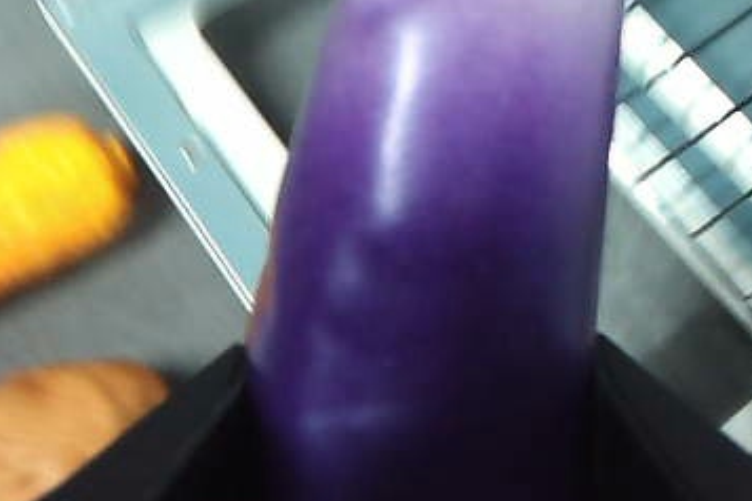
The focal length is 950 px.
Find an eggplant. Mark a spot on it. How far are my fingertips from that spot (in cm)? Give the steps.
Where the fingertips would meet: at (420, 372), depth ≈ 12.3 cm
Eggplant: at (449, 234), depth ≈ 9.6 cm
Ahead = object depth − fingertip depth = 9.6 − 12.3 = -2.7 cm
Right of the fingertips ≈ 0.3 cm
Down from the fingertips ≈ -2.0 cm
Total distance = √(ahead² + right² + down²) = √((-2.7)² + 0.3² + (-2.0)²) = 3.4 cm
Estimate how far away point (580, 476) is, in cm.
10.4
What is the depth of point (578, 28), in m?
0.103
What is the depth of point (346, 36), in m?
0.104
